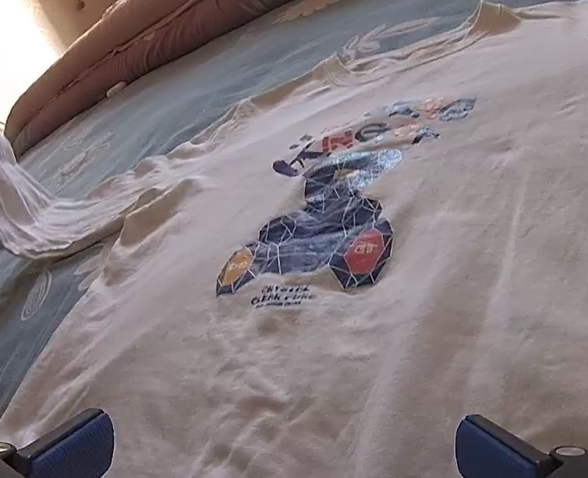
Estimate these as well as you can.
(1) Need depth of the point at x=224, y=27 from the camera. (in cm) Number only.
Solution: 109.7
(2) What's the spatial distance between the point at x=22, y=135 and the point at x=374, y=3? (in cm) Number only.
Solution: 130.0
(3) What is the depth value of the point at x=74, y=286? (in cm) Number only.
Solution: 43.2
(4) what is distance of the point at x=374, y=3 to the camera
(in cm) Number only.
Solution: 67.5
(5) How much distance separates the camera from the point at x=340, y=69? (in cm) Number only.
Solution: 49.3
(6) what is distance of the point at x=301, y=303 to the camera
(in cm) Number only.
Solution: 25.3
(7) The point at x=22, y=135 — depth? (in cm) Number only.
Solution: 154.1
